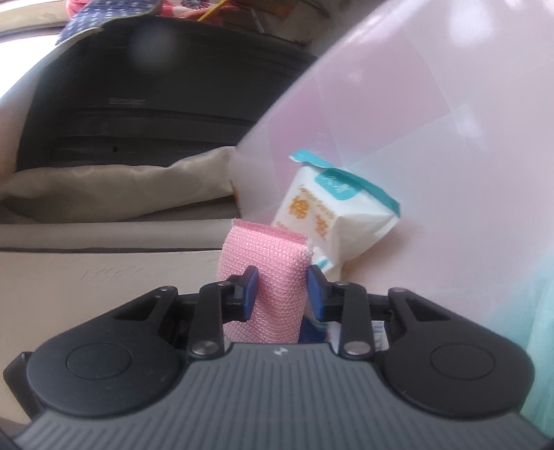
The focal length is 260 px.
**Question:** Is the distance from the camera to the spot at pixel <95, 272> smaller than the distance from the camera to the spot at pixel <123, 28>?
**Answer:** yes

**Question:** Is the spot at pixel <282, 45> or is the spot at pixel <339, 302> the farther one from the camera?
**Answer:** the spot at pixel <282, 45>

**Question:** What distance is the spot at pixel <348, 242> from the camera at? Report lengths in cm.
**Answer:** 17.5 centimetres

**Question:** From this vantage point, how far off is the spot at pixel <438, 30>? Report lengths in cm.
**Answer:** 12.1 centimetres

